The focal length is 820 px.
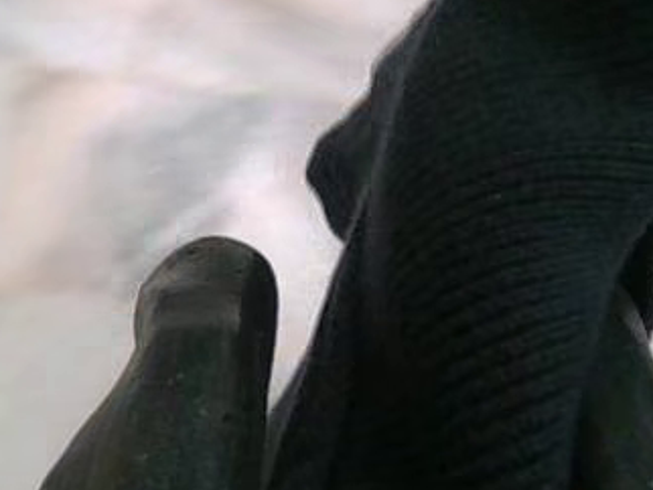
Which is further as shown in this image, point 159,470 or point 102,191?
point 102,191

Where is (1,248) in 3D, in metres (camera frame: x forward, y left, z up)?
(0.737, 0.299, -0.003)

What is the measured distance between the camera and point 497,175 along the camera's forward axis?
0.062m

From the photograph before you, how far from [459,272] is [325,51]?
81.5cm

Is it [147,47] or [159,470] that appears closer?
[159,470]

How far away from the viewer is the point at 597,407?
0.062 m

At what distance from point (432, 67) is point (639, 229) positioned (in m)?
0.022

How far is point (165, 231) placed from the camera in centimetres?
75.6

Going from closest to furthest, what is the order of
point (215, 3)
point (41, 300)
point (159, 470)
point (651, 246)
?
1. point (159, 470)
2. point (651, 246)
3. point (41, 300)
4. point (215, 3)

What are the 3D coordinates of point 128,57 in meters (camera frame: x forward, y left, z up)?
(0.817, 0.200, 0.189)

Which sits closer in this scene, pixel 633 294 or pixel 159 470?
pixel 159 470

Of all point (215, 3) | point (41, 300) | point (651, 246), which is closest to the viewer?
point (651, 246)

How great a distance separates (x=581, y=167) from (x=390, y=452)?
0.027m

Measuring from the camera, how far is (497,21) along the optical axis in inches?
2.65

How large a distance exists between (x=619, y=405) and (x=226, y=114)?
76.9cm

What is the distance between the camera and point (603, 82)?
6.5 cm

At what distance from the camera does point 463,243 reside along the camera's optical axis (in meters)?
0.062

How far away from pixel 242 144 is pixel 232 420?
74.9 cm

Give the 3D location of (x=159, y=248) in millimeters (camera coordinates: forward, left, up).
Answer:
(749, 155, -3)

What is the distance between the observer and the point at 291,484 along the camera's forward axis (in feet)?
0.216

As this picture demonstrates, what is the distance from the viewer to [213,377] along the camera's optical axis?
6.5 cm

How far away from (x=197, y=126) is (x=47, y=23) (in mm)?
193

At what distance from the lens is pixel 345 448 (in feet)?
0.220
